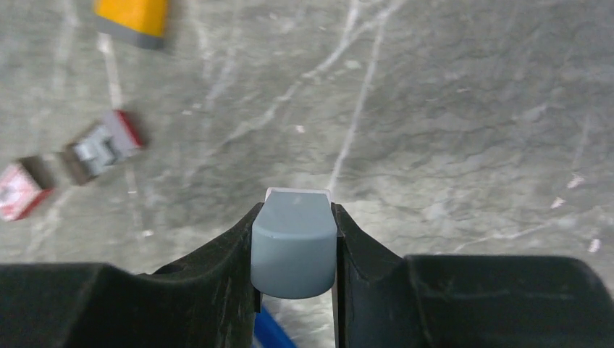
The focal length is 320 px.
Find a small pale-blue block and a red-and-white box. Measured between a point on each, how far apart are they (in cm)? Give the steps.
Small pale-blue block: at (278, 250), depth ≈ 9.5 cm
Red-and-white box: at (26, 183), depth ≈ 29.6 cm
Offset in the image plane ≈ 26.2 cm
Depth offset = 29.6 - 9.5 = 20.1 cm
Straight-line distance = √(offset in the image plane² + depth offset²) = √(26.2² + 20.1²) = 33.0 cm
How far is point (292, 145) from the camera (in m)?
0.222
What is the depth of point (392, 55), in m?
0.189
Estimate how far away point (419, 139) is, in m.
0.195
